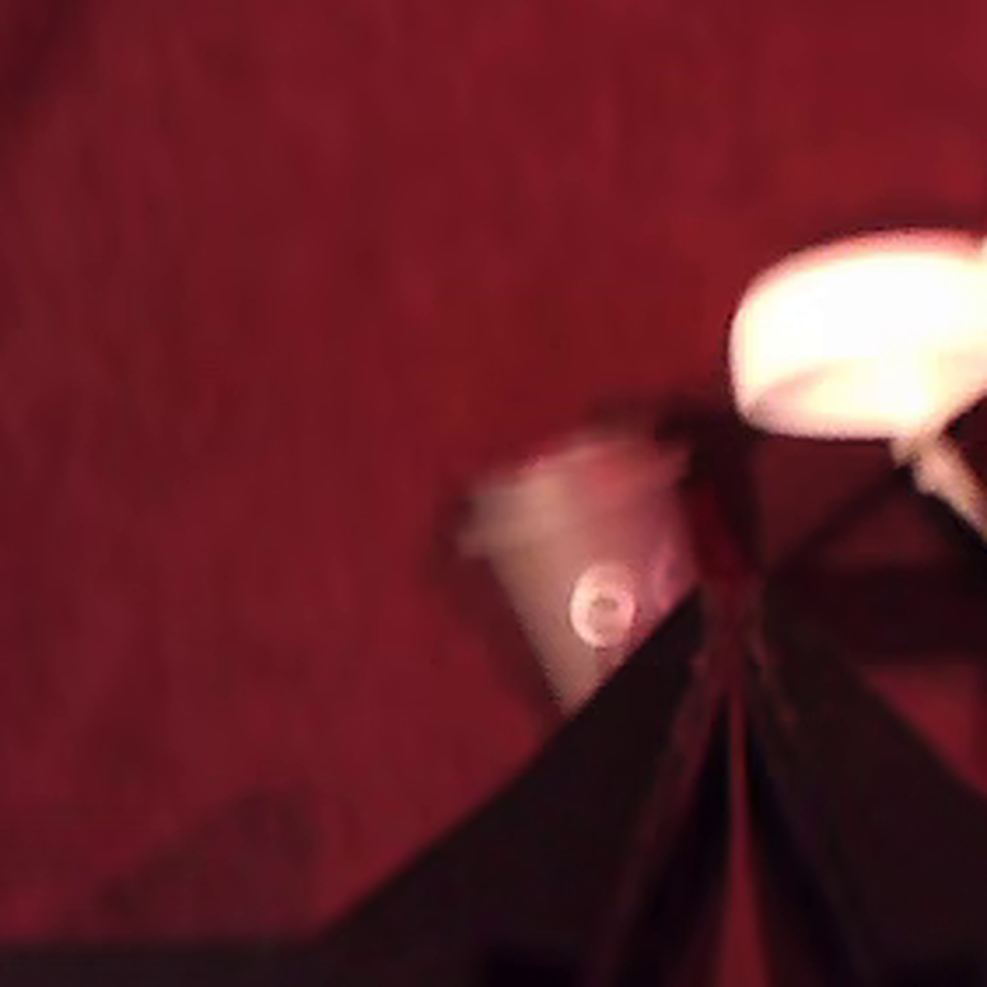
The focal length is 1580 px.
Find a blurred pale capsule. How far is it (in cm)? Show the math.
Pixel: (582, 554)
Edge pixels: (512, 603), (679, 501)
Size in the image = √((679 − 512)² + (603 − 501)²) = 196 px
Physical size ≈ 2.9 cm
Distance from the camera = focal length × physical size / size in the image = 1580 × 2.9 / 196 = 23.4 cm
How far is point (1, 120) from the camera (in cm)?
25.6
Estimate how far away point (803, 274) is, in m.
0.21
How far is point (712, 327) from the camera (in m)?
0.27
